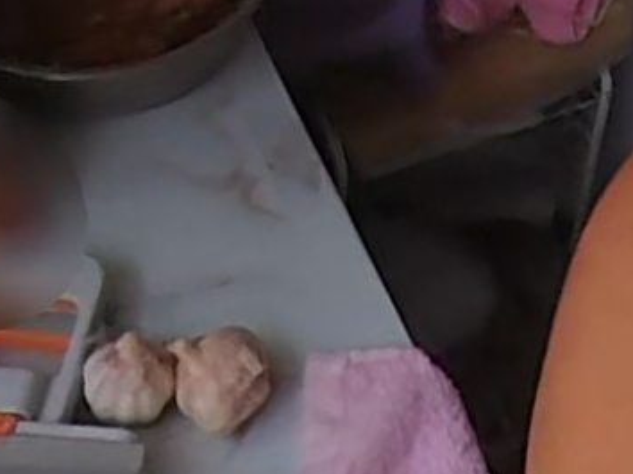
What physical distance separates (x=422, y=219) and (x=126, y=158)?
0.647 metres

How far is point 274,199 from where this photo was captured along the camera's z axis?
2.095 ft

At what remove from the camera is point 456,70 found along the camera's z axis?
114.6cm

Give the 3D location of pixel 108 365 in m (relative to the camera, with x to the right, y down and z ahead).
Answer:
(-0.092, 0.057, 0.536)

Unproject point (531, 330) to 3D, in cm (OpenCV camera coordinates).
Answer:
(25.4, 11.0, 137.3)

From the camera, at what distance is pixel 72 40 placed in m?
0.670

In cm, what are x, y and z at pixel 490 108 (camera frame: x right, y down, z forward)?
(17.9, -13.2, 118.4)

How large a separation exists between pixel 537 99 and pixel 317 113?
0.869 ft

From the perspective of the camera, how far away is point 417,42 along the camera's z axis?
1.094 metres

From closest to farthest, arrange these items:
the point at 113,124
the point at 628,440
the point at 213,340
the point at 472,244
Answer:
the point at 628,440
the point at 213,340
the point at 113,124
the point at 472,244

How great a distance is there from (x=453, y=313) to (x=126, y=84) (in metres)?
0.759

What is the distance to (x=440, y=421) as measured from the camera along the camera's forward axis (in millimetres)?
542

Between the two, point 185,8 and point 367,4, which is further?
point 367,4

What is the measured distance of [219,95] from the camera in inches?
27.14

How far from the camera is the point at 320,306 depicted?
59.6 centimetres

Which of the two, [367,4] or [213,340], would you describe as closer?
[213,340]

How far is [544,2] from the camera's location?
3.923 ft

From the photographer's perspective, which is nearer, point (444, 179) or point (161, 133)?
point (161, 133)

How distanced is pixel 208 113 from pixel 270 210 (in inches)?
3.55

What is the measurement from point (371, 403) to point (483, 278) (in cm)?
81.1

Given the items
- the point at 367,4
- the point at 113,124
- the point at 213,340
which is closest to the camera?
the point at 213,340

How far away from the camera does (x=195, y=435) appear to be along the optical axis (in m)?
0.545

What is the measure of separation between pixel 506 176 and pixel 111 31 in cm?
68.7
